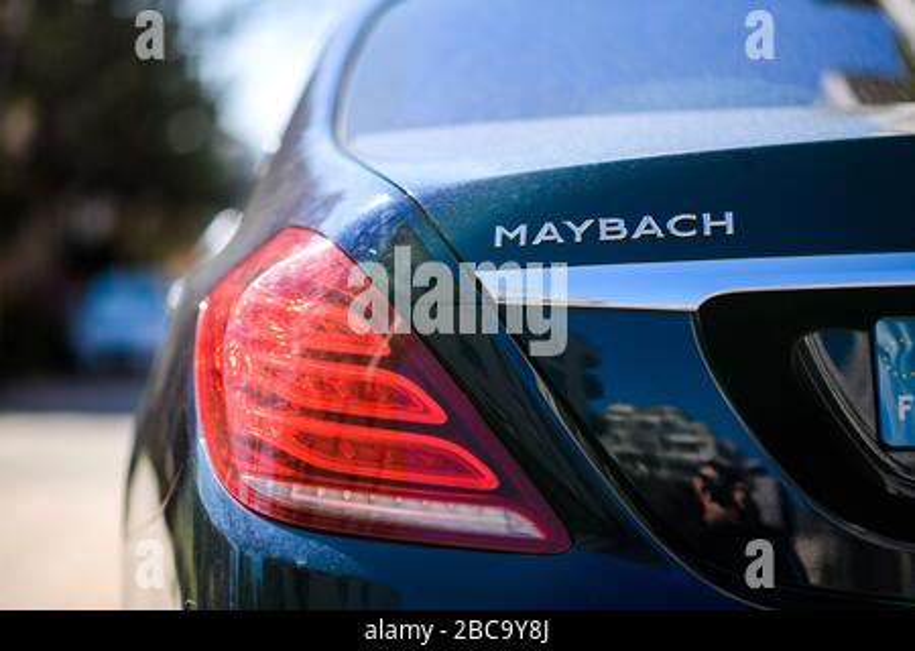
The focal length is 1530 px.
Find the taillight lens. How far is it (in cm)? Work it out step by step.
Position in the image: (350, 411)
Edges: (208, 298), (562, 550)
Size in pixels = √((562 − 208)² + (550 − 298)²) = 435 px
True size ≈ 37.0 cm
Distance from the camera = focal length × true size ÷ size in pixels = 1530 × 37.0 ÷ 435 = 130.1 cm
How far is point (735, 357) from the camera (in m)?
1.274
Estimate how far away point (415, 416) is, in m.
1.297
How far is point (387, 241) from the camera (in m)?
1.326
